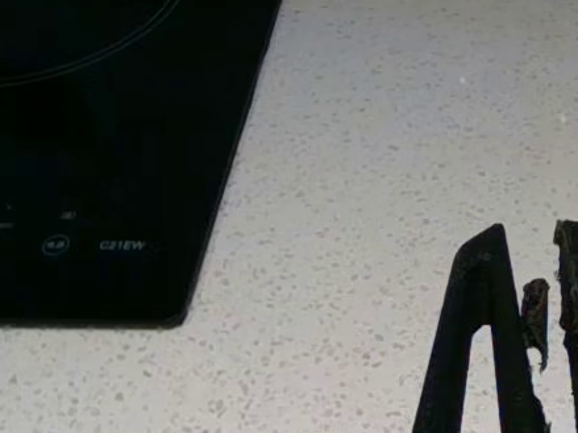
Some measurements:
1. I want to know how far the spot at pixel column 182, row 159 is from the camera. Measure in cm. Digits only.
43.5
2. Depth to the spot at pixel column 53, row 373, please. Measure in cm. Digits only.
36.6
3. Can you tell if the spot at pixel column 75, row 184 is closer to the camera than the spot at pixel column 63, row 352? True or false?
False
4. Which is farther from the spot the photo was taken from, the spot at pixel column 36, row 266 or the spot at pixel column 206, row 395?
spot at pixel column 36, row 266
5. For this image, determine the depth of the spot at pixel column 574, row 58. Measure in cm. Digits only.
44.5
